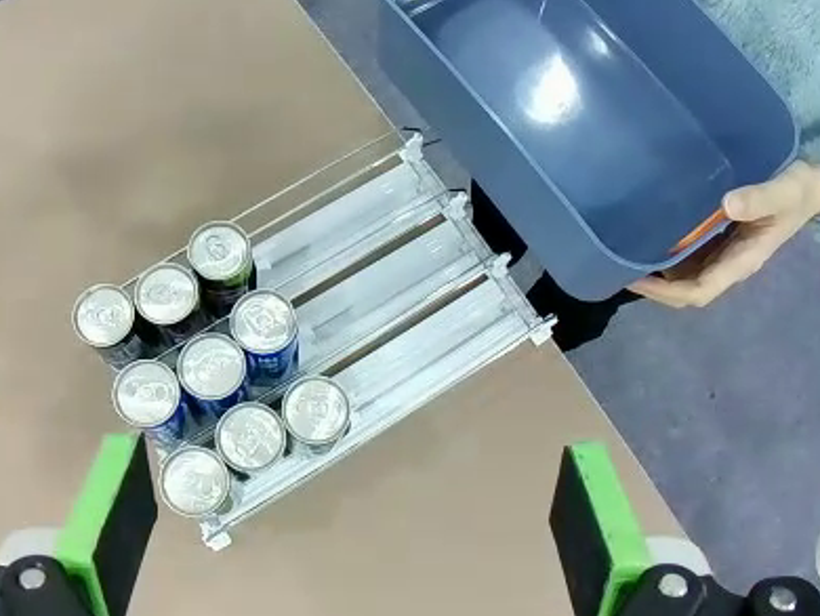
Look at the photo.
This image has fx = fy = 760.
### What's the grasp width for the can, in cm?
5.1 cm

### which is nearer, the can or the dispenser
The can

### How far do you reckon the dispenser @ (396, 251) is from the can @ (198, 364), in cm?
26.4 cm

